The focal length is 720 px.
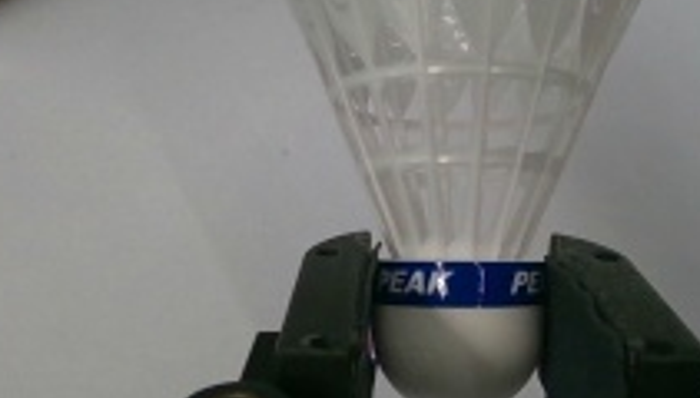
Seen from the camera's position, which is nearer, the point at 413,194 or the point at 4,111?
the point at 413,194

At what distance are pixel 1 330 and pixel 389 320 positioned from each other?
0.658 feet

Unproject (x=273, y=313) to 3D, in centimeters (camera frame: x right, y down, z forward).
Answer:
(-2.4, 3.7, 22.9)

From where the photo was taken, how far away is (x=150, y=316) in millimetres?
237

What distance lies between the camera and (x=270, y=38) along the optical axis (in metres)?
0.271

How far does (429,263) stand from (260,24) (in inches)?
8.13

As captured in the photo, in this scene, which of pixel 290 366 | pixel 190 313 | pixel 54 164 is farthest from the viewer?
pixel 54 164

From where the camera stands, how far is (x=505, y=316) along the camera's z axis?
87mm

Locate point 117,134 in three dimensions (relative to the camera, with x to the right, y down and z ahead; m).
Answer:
(-0.084, -0.023, 0.267)

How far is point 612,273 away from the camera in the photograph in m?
0.088

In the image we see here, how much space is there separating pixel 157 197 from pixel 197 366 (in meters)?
0.062

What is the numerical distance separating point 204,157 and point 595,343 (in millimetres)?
198

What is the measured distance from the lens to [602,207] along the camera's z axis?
0.223 metres

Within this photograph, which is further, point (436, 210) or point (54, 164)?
point (54, 164)

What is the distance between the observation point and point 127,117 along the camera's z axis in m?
0.269

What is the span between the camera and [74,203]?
260mm

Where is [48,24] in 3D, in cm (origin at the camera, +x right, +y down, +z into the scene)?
(-11.8, -6.8, 29.3)

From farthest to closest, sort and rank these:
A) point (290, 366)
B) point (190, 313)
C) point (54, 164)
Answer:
point (54, 164), point (190, 313), point (290, 366)

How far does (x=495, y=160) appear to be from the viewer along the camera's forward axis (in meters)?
0.078

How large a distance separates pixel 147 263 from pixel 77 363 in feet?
0.127

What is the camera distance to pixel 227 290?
0.236 m

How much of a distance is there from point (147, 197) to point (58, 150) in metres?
0.042

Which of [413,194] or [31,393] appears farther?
[31,393]
